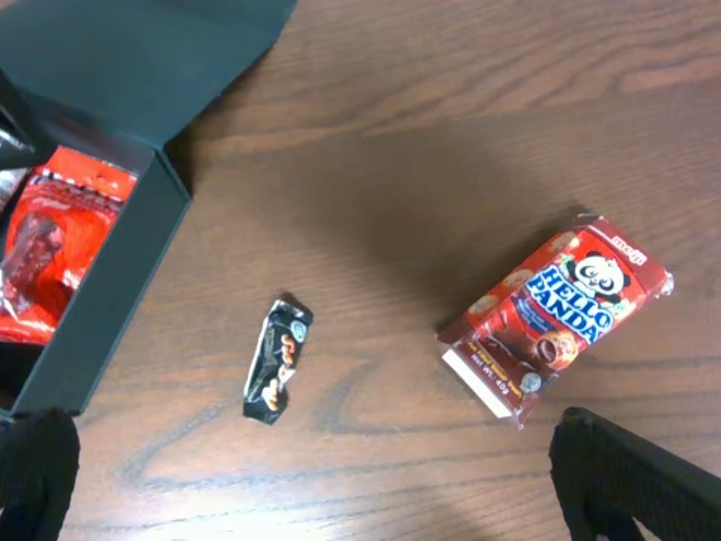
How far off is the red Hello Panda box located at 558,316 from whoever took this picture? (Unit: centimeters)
32.4 cm
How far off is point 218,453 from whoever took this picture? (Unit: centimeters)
32.7 cm
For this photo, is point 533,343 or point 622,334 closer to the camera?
point 533,343
